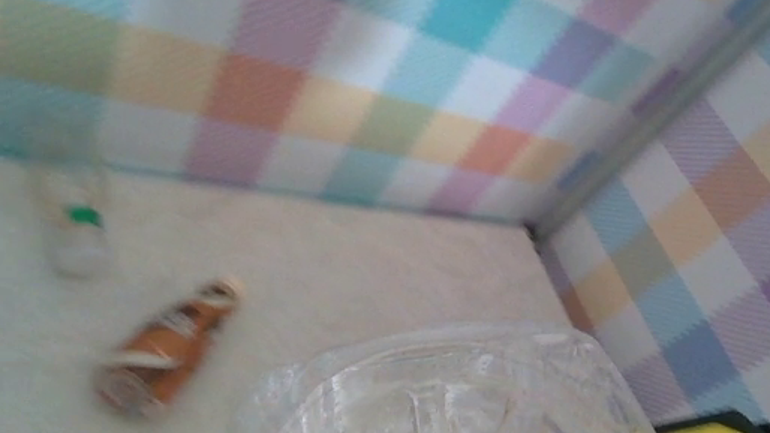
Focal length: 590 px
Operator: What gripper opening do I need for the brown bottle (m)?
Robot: Roughly 0.053 m
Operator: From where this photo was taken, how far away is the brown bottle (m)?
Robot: Roughly 0.459 m
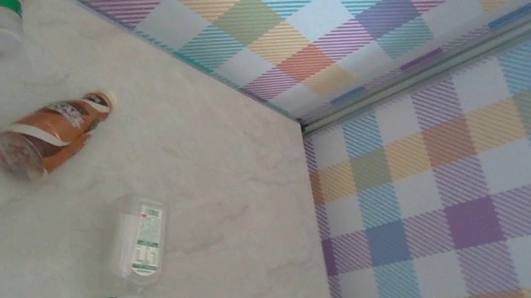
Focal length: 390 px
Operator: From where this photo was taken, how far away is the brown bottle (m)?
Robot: Roughly 0.370 m
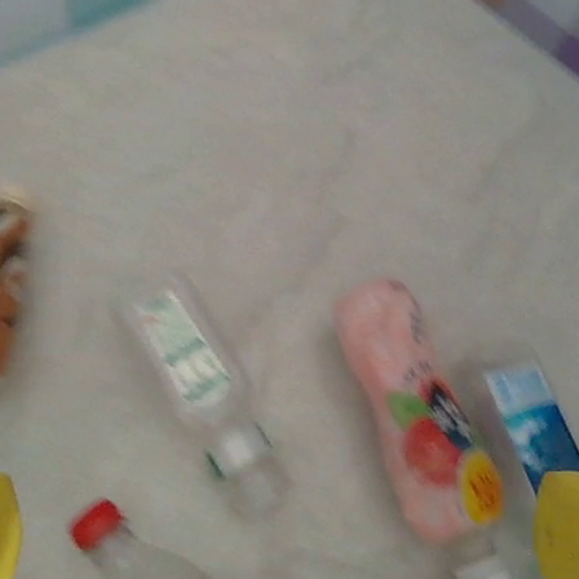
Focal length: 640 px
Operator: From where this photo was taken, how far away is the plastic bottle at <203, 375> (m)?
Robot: Roughly 0.404 m
